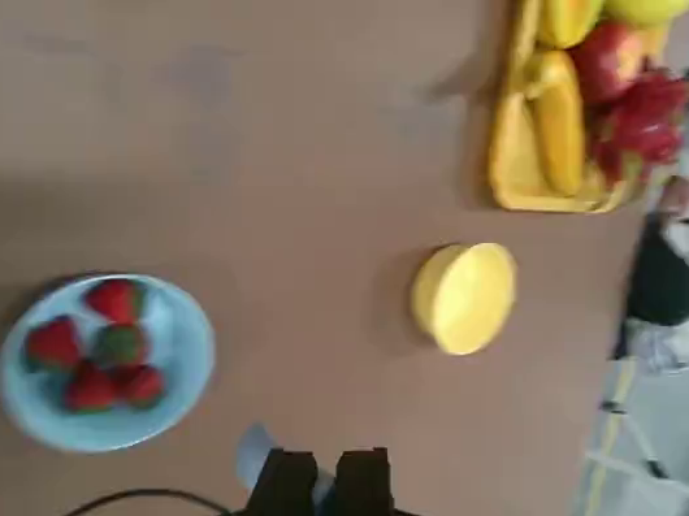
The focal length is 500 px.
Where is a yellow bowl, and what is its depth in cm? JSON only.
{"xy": [464, 298], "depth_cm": 56.1}
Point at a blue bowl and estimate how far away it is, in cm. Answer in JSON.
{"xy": [108, 359], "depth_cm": 33.2}
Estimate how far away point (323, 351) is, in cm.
47.4
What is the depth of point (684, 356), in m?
1.22
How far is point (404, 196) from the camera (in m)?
0.48
